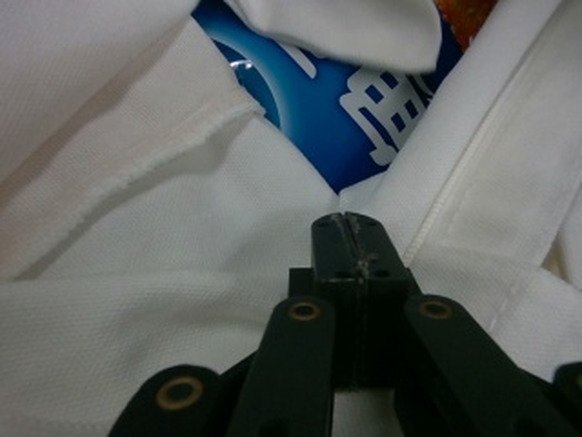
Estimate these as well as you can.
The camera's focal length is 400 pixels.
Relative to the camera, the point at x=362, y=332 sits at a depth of 8.5 centimetres.
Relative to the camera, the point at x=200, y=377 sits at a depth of 6.5 centimetres.
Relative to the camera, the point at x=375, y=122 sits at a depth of 17.5 centimetres.
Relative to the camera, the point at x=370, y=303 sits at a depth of 8.4 centimetres.
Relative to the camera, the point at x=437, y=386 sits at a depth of 6.1 centimetres.
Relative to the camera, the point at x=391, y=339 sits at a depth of 8.4 centimetres.
